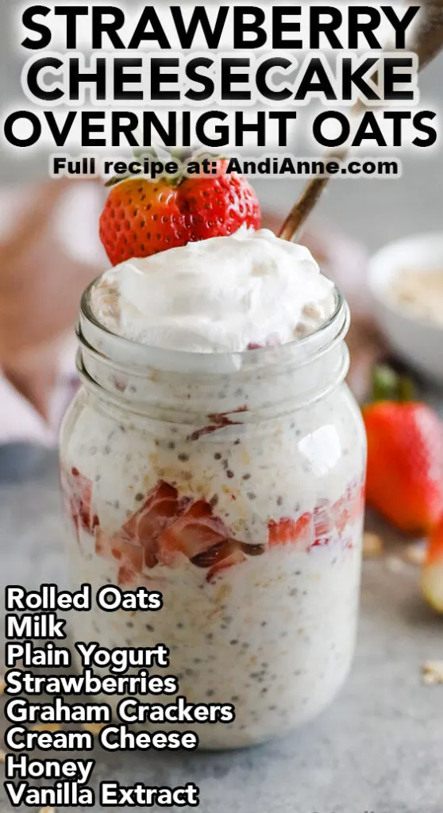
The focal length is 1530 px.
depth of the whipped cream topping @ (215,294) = 39.6 centimeters
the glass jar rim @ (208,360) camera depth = 39.0 centimeters
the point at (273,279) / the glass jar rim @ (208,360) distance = 3.0 centimeters
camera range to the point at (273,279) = 40.2 centimeters
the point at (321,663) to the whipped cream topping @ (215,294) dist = 11.8 centimeters
